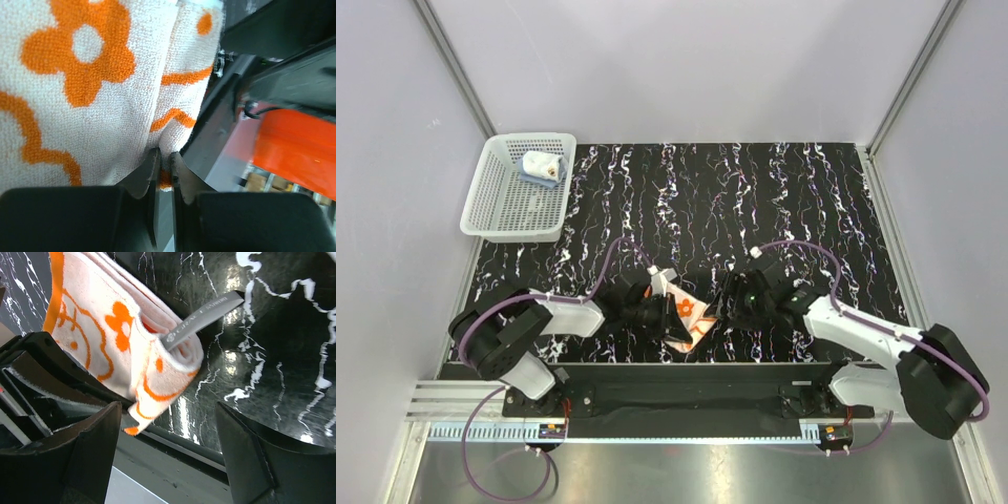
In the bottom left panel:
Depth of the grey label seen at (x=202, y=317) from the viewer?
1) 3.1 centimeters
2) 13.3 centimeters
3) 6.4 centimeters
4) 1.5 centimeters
2
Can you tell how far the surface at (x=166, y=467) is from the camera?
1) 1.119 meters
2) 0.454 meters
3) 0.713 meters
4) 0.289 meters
4
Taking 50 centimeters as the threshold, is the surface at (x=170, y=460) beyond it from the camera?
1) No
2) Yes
1
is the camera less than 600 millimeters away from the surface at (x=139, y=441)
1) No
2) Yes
2
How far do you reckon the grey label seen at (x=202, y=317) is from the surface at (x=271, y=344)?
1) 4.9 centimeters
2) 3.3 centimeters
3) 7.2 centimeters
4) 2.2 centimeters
1
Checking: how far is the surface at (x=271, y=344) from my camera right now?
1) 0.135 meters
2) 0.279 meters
1
